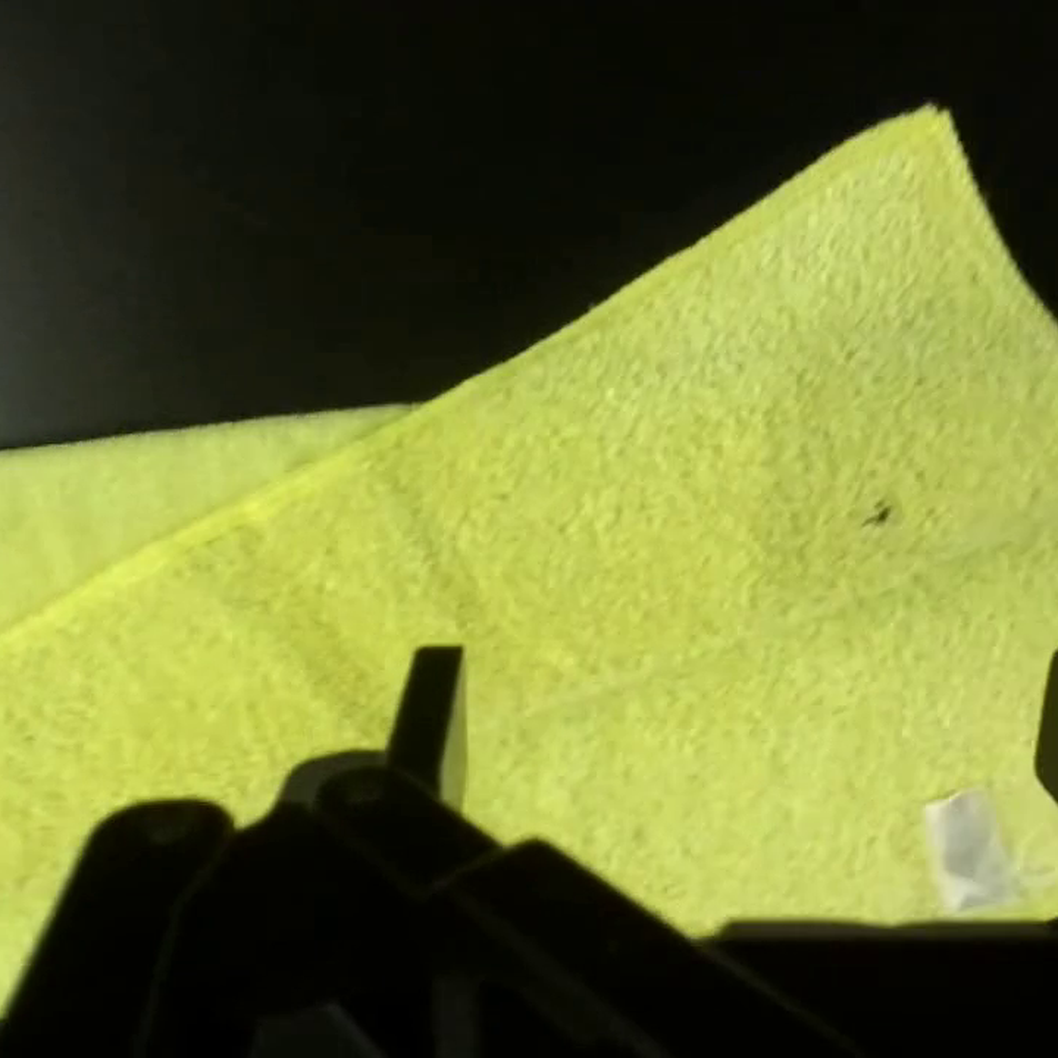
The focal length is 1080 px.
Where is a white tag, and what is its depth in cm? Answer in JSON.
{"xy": [967, 850], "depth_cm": 28.2}
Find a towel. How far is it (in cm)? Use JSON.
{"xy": [695, 500], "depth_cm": 25.6}
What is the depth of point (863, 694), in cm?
27.0
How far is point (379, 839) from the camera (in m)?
0.11
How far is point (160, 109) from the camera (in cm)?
23.5
